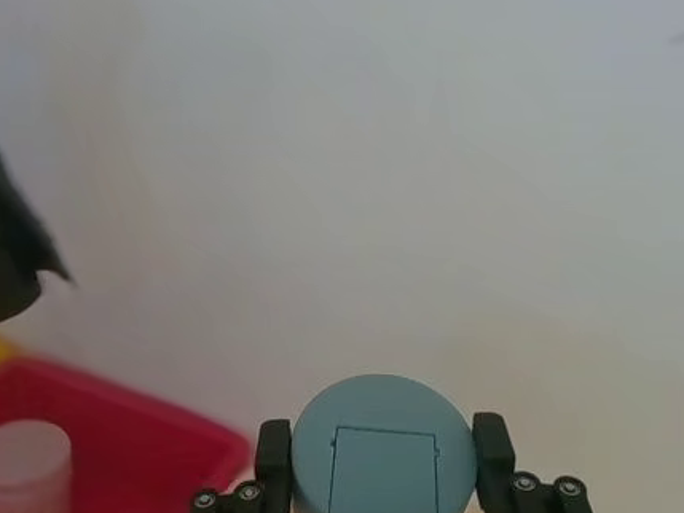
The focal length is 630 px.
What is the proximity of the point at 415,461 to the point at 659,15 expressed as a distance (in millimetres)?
218

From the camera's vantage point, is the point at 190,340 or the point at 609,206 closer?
the point at 609,206

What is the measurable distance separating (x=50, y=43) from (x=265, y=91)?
0.418 ft

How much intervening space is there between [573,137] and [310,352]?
189 millimetres

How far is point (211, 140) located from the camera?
0.346 meters

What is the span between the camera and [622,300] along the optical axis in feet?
0.994

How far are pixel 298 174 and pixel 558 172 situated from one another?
132mm

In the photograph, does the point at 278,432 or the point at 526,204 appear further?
the point at 526,204

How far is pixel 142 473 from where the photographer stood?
0.407m

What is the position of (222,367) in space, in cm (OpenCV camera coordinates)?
(-7.6, 7.1, 39.6)

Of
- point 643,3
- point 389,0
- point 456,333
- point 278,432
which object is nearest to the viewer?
point 278,432

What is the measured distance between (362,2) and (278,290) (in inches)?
6.32

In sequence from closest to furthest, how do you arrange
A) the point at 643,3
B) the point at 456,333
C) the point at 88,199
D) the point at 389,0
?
the point at 643,3, the point at 389,0, the point at 456,333, the point at 88,199

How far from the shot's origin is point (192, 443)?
0.388m

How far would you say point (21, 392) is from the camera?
0.413 m

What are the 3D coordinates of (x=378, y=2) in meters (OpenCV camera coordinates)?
(0.017, -0.118, 0.300)

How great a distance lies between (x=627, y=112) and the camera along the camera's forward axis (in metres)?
0.278

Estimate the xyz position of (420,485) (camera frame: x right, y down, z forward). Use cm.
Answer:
(2.0, 5.7, 15.3)

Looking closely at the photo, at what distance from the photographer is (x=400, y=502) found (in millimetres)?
150

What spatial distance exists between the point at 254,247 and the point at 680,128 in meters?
0.223

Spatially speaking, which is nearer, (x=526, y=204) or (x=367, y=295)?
(x=526, y=204)

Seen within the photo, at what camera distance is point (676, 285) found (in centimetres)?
29.2

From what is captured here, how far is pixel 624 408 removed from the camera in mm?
320
